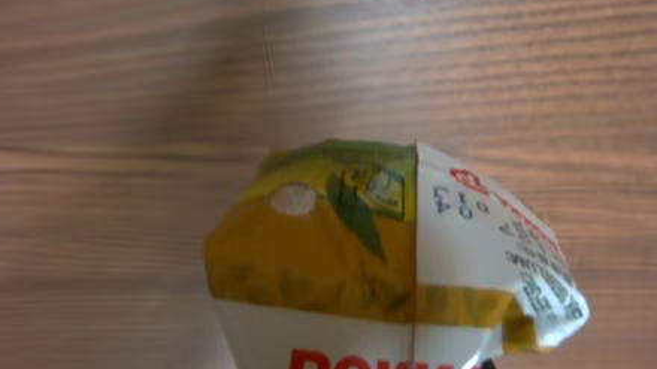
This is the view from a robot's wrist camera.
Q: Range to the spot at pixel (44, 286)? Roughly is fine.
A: About 11 inches.
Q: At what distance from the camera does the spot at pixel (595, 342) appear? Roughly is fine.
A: Close to 12 inches.
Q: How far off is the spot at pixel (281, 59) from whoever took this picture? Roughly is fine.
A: Looks like 10 inches.
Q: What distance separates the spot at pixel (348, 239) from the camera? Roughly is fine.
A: Around 3 inches.
